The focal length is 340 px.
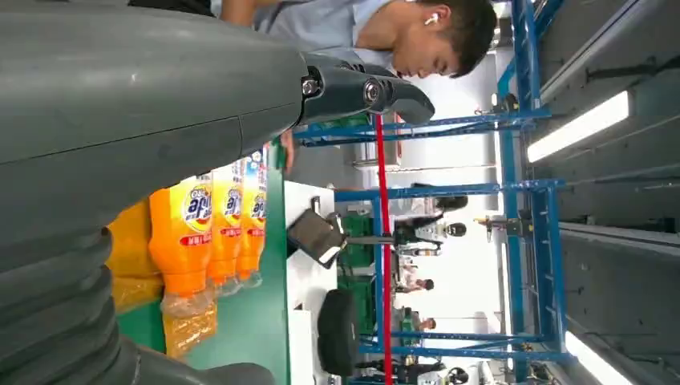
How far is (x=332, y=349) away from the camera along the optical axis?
103.4cm
